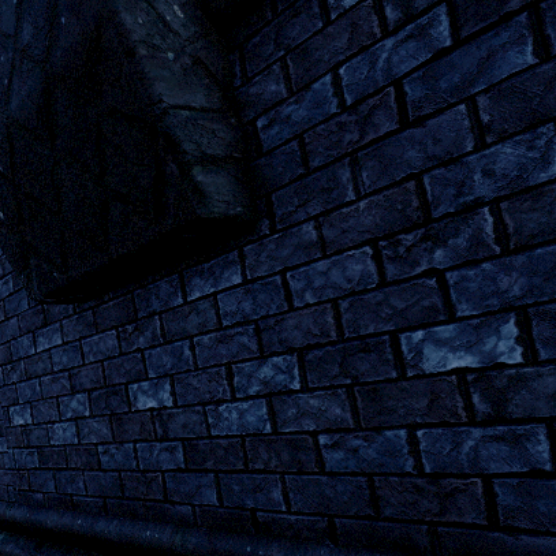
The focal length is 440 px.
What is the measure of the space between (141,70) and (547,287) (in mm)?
1361

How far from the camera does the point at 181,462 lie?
1.99 m

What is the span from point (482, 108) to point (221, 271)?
1098 millimetres

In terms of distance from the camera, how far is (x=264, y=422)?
168 cm

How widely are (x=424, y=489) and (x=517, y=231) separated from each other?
0.81m

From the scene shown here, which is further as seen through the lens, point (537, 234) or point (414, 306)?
point (414, 306)

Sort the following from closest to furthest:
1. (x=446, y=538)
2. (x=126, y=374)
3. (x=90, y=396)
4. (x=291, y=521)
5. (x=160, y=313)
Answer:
(x=446, y=538) → (x=291, y=521) → (x=160, y=313) → (x=126, y=374) → (x=90, y=396)

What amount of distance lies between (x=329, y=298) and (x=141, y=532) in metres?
1.57

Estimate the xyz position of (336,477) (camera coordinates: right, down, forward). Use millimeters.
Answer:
(208, 706, 1473)

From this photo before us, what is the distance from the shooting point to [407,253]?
4.41 ft

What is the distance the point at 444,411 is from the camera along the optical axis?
1252mm

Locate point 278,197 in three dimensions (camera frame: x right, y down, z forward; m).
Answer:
(0.00, -0.29, 1.67)

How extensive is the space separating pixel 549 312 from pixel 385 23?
99 centimetres

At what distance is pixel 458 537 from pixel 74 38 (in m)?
1.99

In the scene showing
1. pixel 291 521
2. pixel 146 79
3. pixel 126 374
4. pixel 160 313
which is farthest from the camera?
pixel 126 374

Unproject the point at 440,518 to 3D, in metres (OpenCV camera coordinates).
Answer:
(0.49, 0.73, 1.25)

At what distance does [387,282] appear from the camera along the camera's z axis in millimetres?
1382

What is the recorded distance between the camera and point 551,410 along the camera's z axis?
1.08 meters

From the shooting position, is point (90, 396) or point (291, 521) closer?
point (291, 521)

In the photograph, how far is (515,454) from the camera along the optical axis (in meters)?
1.13

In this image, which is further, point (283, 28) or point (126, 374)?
point (126, 374)

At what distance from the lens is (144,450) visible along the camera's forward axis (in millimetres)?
2166

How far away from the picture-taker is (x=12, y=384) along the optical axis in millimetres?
3117
